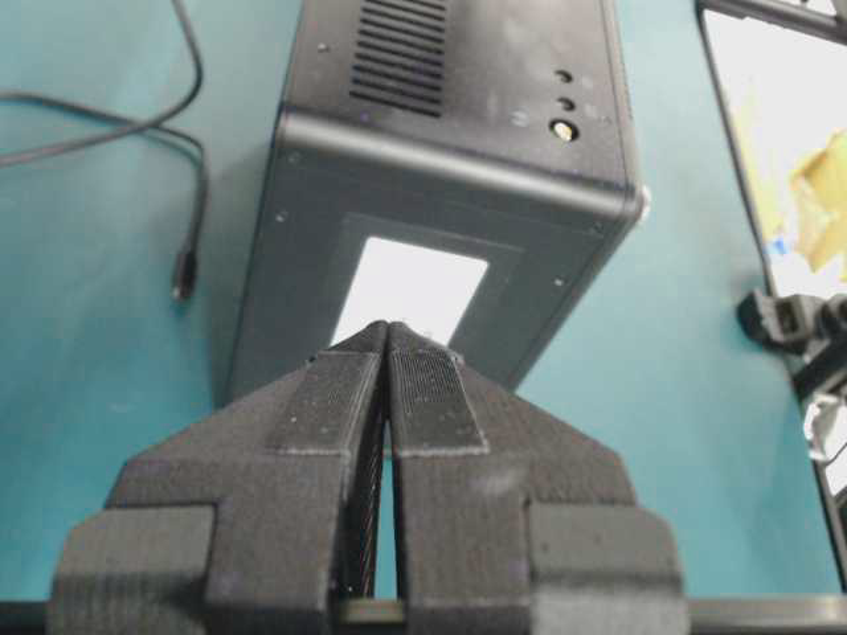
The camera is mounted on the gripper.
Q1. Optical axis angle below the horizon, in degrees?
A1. Roughly 51 deg

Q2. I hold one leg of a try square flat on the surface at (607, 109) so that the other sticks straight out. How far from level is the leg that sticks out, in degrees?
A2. Roughly 89 deg

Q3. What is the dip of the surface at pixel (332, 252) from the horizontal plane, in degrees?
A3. Roughly 89 deg

